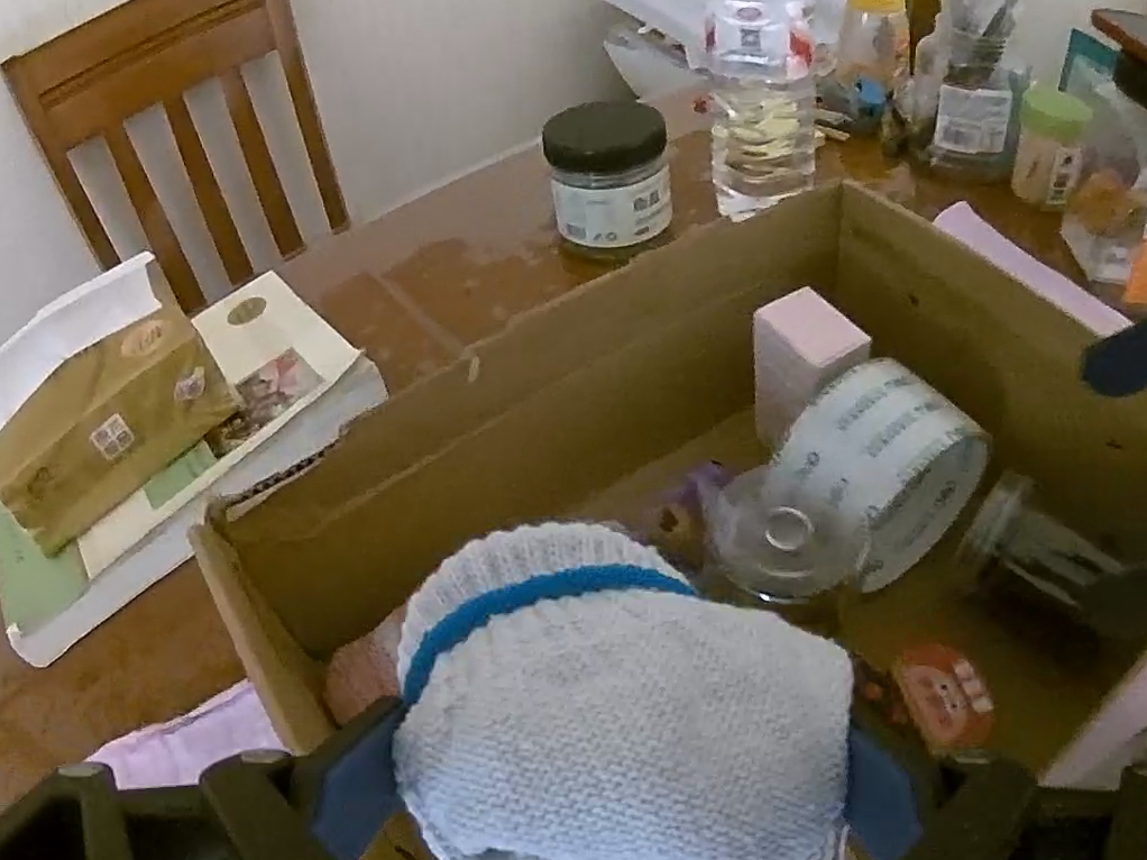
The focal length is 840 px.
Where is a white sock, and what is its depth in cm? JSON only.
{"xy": [630, 724], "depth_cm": 11.9}
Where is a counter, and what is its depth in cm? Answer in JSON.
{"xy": [450, 265], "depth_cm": 50.9}
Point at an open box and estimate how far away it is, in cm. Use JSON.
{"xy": [1012, 294], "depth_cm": 28.7}
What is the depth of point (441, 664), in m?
0.14
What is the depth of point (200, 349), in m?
0.37
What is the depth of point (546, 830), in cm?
11.4
